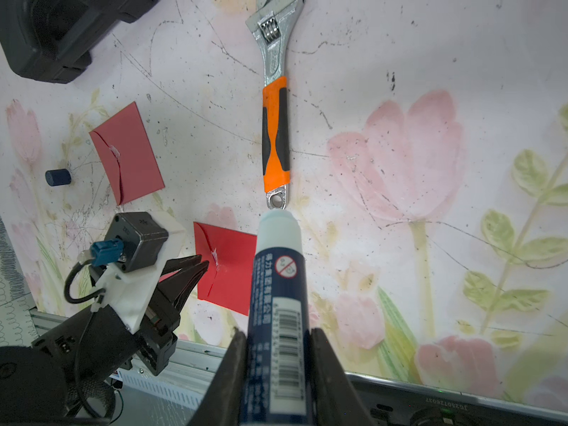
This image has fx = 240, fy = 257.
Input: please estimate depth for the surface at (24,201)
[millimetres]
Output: approximately 481 millimeters
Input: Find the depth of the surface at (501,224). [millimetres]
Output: approximately 192 millimeters
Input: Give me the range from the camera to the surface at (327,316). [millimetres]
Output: approximately 272 millimeters
